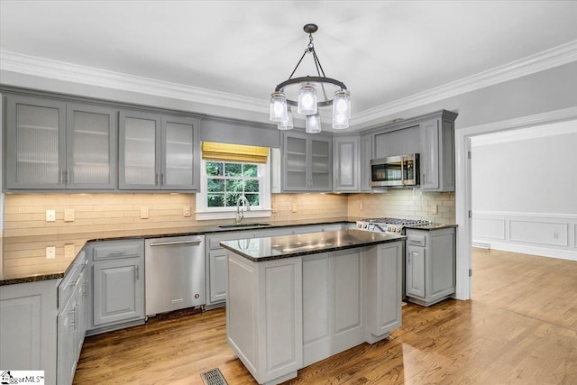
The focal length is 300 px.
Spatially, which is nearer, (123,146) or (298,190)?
(123,146)

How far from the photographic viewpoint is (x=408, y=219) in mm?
4379

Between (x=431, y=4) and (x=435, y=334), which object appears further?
(x=435, y=334)

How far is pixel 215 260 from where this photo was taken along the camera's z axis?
3430mm

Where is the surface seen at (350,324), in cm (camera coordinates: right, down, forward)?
(52, 111, 253)

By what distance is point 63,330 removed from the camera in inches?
67.7

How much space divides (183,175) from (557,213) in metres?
6.93

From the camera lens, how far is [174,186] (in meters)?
3.49

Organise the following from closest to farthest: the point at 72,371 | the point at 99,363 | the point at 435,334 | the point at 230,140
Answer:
the point at 72,371
the point at 99,363
the point at 435,334
the point at 230,140

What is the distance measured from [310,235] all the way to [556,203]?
5.96 meters

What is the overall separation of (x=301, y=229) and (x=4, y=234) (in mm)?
3176

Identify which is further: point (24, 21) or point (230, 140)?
point (230, 140)

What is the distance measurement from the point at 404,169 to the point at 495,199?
13.9ft

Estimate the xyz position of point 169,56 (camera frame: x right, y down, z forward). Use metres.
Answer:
(-1.17, -1.34, 2.93)

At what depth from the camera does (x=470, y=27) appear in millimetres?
2475

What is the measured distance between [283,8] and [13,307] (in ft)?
8.12

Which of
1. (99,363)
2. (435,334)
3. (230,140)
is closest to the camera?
(99,363)

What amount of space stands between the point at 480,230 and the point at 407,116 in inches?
173

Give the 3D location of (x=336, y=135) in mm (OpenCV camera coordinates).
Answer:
(784, -924, 4859)

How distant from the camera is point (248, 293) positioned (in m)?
2.10

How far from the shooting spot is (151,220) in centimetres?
359

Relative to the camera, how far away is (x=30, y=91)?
277cm

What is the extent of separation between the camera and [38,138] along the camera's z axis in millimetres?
2826
